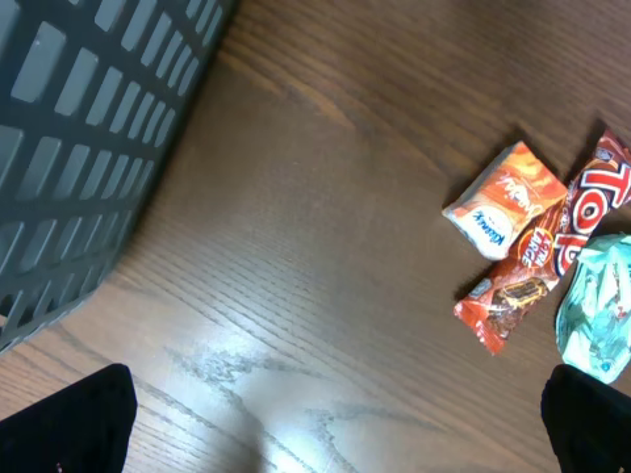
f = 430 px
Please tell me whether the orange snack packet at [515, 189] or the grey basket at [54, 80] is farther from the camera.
orange snack packet
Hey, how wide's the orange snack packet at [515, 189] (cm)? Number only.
4.8
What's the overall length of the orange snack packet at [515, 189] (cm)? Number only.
7.2
